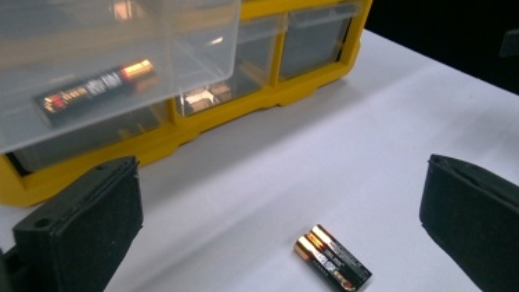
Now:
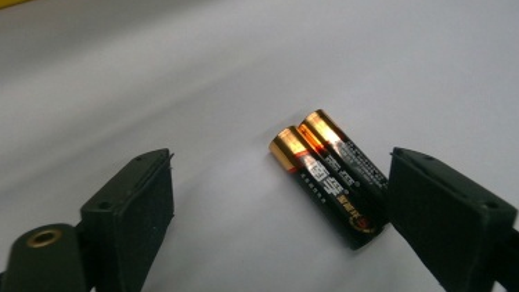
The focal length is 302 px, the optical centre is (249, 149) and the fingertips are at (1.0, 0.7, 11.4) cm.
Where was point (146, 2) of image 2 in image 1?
[211, 161]
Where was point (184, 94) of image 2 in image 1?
[241, 217]
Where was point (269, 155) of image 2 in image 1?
[293, 251]
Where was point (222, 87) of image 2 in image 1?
[262, 212]
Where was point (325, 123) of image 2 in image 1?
[322, 232]
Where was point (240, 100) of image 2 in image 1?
[273, 219]
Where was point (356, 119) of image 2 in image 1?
[339, 228]
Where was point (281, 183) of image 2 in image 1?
[301, 267]
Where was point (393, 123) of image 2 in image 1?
[361, 229]
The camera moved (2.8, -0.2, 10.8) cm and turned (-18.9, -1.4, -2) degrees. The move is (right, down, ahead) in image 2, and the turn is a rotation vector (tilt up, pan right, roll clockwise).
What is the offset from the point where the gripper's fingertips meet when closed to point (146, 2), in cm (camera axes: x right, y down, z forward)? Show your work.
In image 1: (211, 161)
Lens distortion: small
Without the rotation = (211, 161) rotated by (18.9, 1.4, 2) degrees = (218, 58)
Disparity in x = 218 - 146 = 72 px
Pixels from centre = 218 - 249 = -31 px
Depth = (focal length * move right - pixels from centre * move ahead) / disparity = (302 * 2.8 - (-31) * 10.8) / 72 = (845.6 - (-334.8)) / 72 = 1180.4 / 72 = 16.4 cm
Right of the camera ≈ -5.7 cm
Down from the camera ≈ -8.1 cm
Offset = (right, down, depth) - fingertips = (-5.7, -8.1, 16.4) - (1.0, 0.7, 11.4) = (-6.7, -8.8, 5.0) cm
Between the fingers? no
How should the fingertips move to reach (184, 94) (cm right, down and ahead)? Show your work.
In image 1: (241, 217)
Lens distortion: small
Without the rotation = (241, 217) rotated by (18.9, 1.4, 2) degrees = (248, 116)
Disparity in x = 248 - 184 = 64 px
Pixels from centre = 248 - 249 = -1 px
Depth = (focal length * move right - pixels from centre * move ahead) / disparity = (302 * 2.8 - (-1) * 10.8) / 64 = (845.6 - (-10.8)) / 64 = 856.4 / 64 = 13.4 cm
Right of the camera = (x - centre x) * depth / focal length = (184 - 249) * 13.4 / 302 = -2.9 cm
Down from the camera = (y - centre y) * depth / focal length = (94 - 149) * 13.4 / 302 = -2.4 cm
Offset = (right, down, depth) - fingertips = (-2.9, -2.4, 13.4) - (1.0, 0.7, 11.4) = (-3.9, -3.1, 2.0) cm
Between the fingers? no
